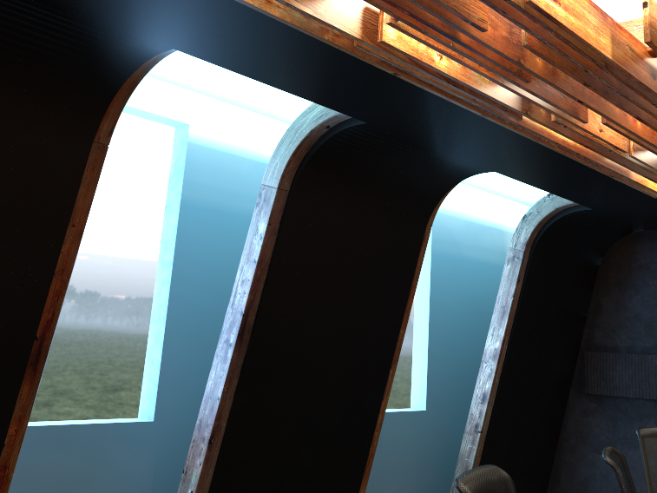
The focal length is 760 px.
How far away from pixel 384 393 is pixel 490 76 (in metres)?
3.56

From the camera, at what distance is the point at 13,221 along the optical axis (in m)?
3.93

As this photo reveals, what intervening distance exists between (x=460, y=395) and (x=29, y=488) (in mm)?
4832

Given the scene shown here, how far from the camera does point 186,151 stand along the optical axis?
6.03 metres

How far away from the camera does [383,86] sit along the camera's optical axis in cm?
405

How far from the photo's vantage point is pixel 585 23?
2955 millimetres

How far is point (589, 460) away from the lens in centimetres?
851

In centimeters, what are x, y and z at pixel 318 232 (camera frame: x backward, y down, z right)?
(-542, -10, -7)

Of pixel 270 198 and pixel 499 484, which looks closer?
pixel 499 484

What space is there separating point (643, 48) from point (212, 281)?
385 centimetres

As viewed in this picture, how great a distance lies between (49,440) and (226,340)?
1269 mm

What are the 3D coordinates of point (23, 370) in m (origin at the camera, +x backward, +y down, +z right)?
(-4.18, 0.63, -1.58)

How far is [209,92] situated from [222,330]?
1.97 m

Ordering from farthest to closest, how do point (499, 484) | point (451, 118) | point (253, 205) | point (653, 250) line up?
point (653, 250), point (253, 205), point (451, 118), point (499, 484)

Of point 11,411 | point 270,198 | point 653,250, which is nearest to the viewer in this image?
point 11,411

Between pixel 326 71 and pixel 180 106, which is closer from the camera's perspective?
pixel 326 71

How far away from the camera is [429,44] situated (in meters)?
3.12

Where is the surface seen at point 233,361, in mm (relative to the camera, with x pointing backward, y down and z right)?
(-5192, 741, -623)

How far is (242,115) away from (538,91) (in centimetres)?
334

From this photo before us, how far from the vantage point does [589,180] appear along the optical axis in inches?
235

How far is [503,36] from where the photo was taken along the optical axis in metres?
3.15

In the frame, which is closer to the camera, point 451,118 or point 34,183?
point 34,183

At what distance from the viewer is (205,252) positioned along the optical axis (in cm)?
614
